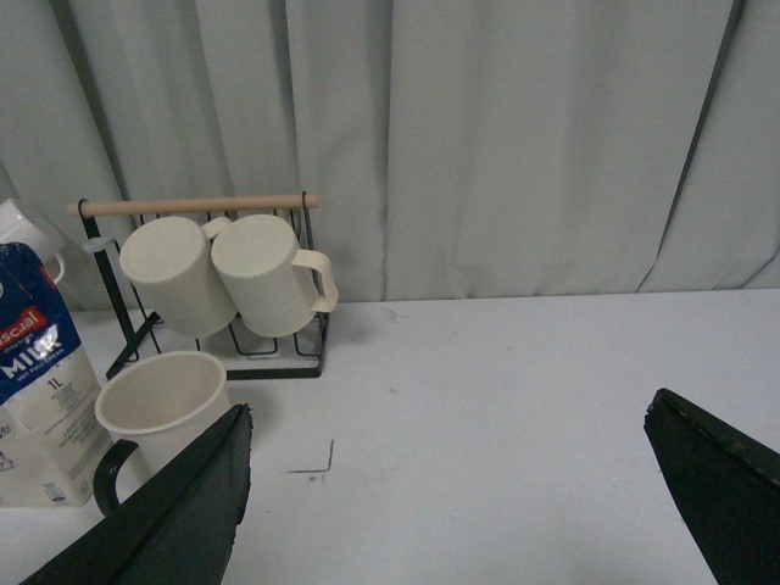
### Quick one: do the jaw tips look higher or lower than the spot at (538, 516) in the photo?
In the photo, the jaw tips appear higher than the spot at (538, 516).

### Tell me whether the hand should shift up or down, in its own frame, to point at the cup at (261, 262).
For pointing at the cup at (261, 262), the required vertical shift in the gripper frame is down.

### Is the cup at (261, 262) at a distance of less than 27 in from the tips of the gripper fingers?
yes

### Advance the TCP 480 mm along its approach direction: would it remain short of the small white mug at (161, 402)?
no

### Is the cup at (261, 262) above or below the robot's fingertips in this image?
In the image, the cup at (261, 262) is above the robot's fingertips.

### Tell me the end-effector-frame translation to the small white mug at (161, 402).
It's 0.208 m to the left, 0.219 m down and 0.241 m forward in the gripper's frame.

